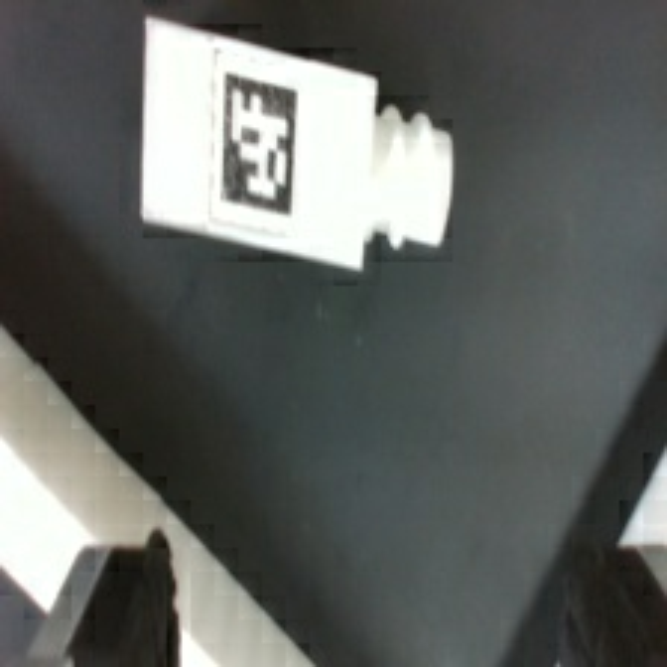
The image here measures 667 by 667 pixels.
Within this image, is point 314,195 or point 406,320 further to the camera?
point 406,320

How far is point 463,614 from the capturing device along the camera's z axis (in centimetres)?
18.7

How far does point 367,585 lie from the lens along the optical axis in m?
0.184

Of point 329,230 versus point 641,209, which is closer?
point 329,230

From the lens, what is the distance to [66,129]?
155 mm

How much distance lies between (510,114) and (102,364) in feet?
0.496

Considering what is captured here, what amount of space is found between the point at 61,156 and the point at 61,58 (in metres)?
0.018

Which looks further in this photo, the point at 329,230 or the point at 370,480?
the point at 370,480

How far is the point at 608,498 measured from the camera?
0.184 meters

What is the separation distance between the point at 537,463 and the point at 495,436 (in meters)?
0.018

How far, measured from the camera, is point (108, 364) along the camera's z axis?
0.167 m

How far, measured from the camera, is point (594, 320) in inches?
6.88

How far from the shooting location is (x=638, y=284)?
0.174 meters

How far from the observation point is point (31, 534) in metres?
0.141

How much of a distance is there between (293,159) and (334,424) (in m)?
0.065

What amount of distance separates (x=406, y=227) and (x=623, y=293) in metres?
0.090

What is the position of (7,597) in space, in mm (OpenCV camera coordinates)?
(-123, 56, 175)

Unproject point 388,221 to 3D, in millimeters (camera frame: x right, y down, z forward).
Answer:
(15, -18, 144)

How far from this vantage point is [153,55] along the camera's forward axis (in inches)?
4.95

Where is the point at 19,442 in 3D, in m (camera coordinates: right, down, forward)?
(-0.096, 0.019, 0.141)

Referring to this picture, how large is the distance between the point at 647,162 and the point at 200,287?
0.161m
